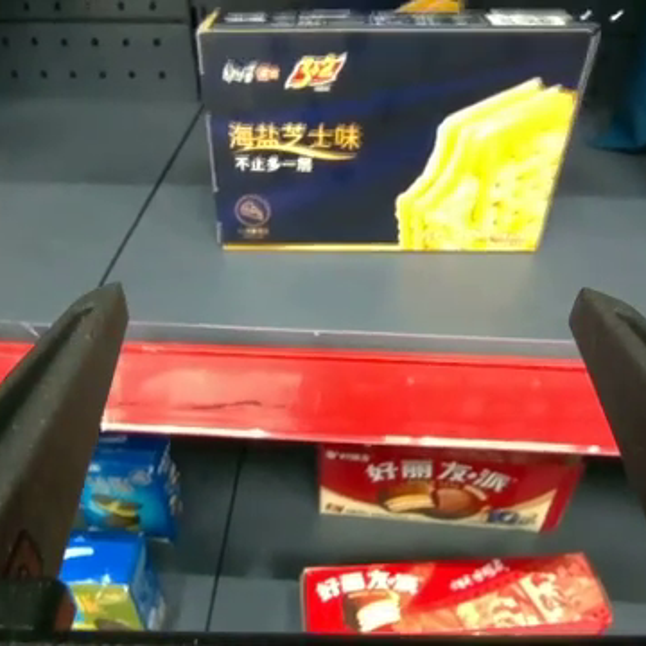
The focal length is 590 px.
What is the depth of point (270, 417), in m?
0.270
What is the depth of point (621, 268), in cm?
30.3
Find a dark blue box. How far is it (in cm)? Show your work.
Location: (395, 133)
Edge pixels: (208, 126), (574, 130)
Span in the image = √((574 - 208)² + (130 - 126)²) = 366 px
True span ≈ 17.3 cm
Distance = focal length × true span / span in the image = 590 × 17.3 / 366 = 27.9 cm
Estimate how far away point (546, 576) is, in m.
0.495
